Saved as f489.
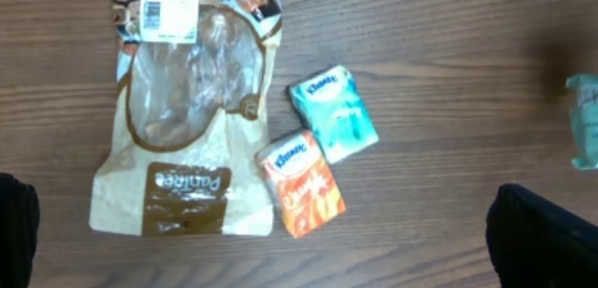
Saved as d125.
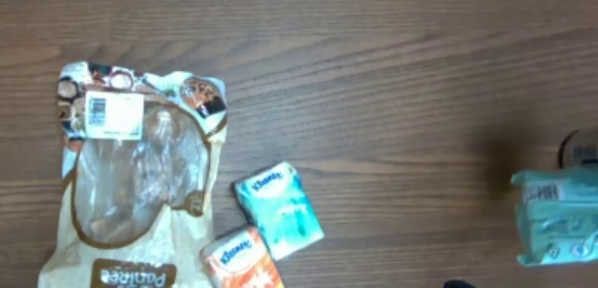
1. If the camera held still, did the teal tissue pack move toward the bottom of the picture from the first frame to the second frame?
Yes
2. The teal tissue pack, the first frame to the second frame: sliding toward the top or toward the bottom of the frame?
Toward the bottom
